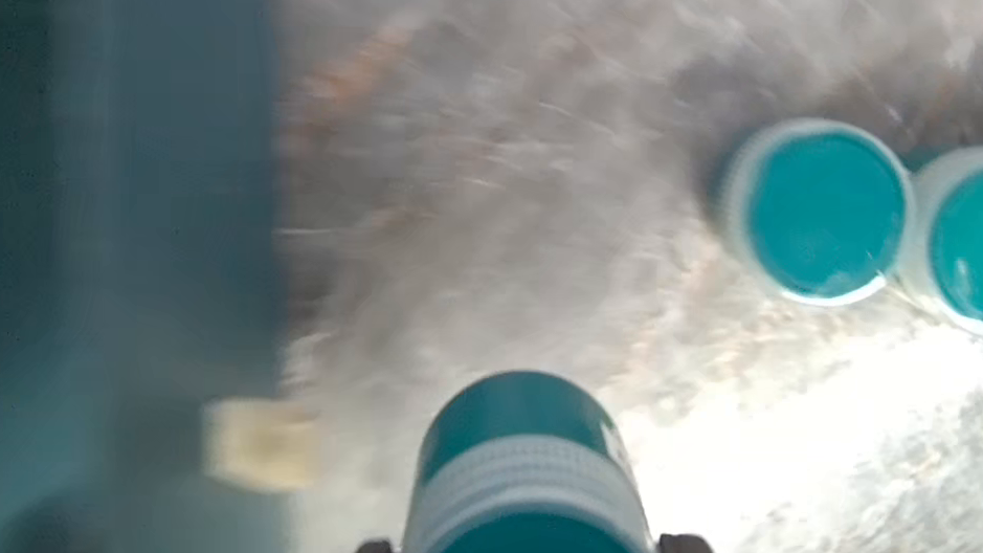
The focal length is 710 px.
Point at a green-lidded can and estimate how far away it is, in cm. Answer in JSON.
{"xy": [816, 204], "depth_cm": 13.5}
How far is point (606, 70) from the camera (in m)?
0.168
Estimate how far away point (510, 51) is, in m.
0.170
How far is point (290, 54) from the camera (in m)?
0.175
